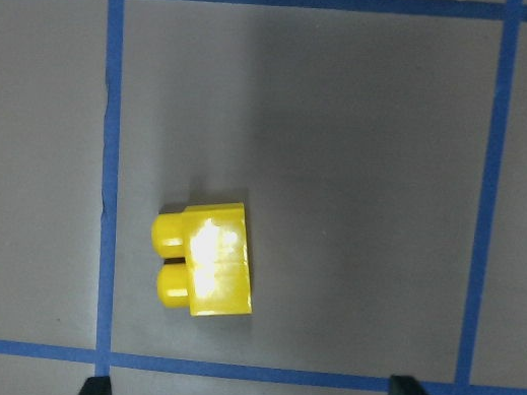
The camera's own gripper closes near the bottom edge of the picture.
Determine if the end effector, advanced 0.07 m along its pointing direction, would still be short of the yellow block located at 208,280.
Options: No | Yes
Yes
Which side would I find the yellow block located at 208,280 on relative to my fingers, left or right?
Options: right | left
left
